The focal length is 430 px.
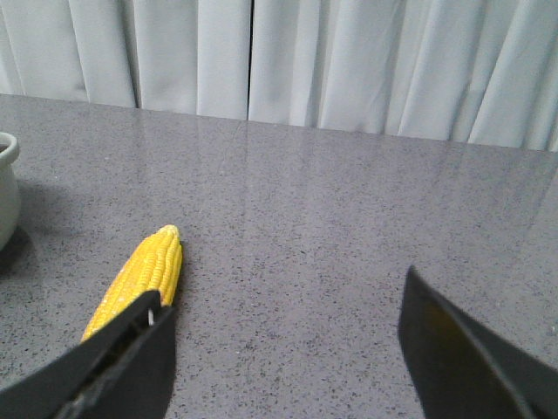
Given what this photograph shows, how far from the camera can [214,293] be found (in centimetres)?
38.9

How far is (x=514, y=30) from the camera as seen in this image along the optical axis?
0.656m

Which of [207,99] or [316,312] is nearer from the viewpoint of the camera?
[316,312]

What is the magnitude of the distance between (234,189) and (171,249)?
0.181 meters

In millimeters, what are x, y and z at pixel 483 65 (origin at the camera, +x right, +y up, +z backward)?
(332, 215, -695)

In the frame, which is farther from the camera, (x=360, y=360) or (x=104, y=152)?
(x=104, y=152)

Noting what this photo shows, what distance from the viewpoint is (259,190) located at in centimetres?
55.3

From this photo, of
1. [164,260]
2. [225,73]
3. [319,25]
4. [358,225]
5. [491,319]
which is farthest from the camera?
[225,73]

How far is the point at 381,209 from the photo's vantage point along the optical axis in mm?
538

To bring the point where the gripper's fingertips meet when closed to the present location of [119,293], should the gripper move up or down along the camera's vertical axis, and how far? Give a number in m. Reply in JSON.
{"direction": "down", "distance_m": 0.038}

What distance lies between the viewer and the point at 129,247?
17.19 inches

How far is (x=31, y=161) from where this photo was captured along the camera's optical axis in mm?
572

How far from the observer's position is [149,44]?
701 mm

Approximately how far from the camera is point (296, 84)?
72.3cm

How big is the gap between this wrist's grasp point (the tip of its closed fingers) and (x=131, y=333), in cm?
4.3

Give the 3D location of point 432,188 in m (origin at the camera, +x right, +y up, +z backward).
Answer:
(0.216, 0.016, -0.600)

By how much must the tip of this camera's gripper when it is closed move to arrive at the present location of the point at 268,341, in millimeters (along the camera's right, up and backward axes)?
(-9, -83, -232)

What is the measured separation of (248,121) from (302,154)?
5.70 inches

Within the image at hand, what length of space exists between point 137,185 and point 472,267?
1.310 ft

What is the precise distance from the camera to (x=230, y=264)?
1.398ft

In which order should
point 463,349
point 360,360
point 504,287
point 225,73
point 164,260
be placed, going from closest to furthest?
point 463,349, point 360,360, point 164,260, point 504,287, point 225,73

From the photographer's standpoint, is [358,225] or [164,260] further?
[358,225]

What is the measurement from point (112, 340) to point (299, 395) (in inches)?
10.05

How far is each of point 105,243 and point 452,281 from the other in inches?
13.87

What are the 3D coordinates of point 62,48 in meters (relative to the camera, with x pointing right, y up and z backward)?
(-0.353, 0.249, -0.715)

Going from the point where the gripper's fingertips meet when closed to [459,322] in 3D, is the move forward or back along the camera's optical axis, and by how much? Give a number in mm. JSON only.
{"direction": "back", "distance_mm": 28}

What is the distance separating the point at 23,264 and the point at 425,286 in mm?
402
